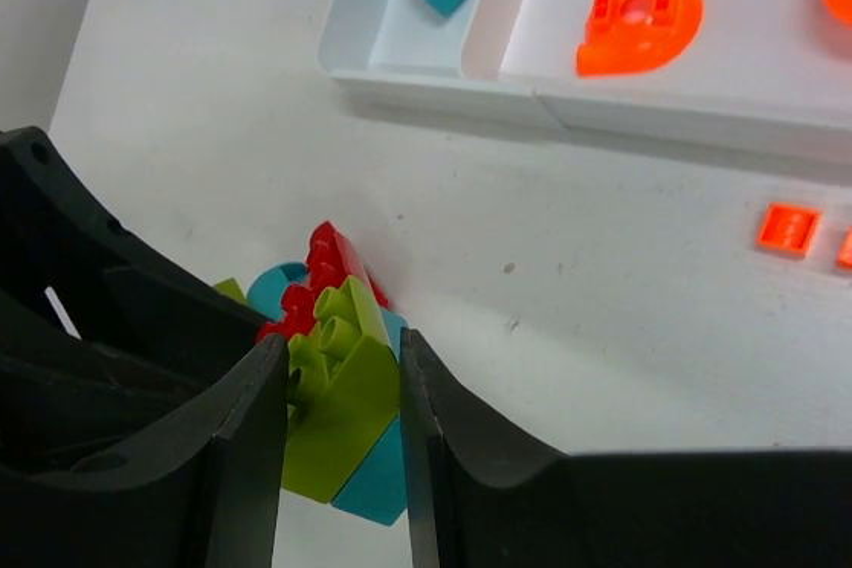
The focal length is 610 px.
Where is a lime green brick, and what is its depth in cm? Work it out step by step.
Position in the image: (344, 393)
Opposite edges: (338, 491), (348, 278)
Apparent size = √((348 - 338)² + (491 - 278)²) = 213 px
Actual size ≈ 5.3 cm
Depth = focal length × actual size / apparent size = 610 × 5.3 / 213 = 15.2 cm
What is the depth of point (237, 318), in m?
0.200
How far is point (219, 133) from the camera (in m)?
0.437
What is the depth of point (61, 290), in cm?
19.5
